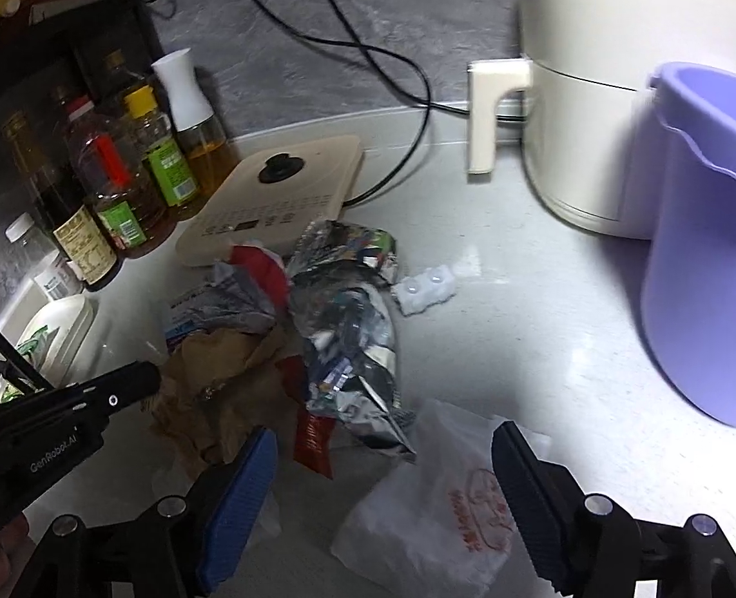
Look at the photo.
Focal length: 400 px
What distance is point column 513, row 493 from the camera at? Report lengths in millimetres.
Approximately 84mm.
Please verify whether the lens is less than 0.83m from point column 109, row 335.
Yes.
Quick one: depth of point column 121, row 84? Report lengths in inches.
Approximately 15.4in.
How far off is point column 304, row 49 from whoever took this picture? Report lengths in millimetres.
Approximately 420mm.
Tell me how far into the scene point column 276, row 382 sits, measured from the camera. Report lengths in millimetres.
Approximately 235mm.
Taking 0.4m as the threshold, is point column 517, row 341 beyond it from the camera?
No.
